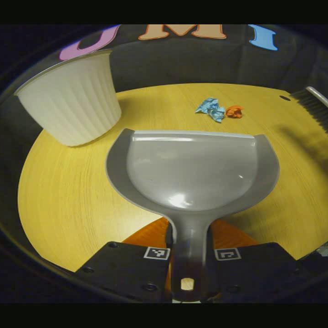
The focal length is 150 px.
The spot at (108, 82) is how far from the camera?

approx. 7.6in

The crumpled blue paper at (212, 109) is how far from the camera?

approx. 8.9in

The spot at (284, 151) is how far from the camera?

approx. 6.7in

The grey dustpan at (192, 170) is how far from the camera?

approx. 6.3in

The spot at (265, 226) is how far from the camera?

approx. 4.6in

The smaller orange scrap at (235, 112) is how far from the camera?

approx. 8.8in

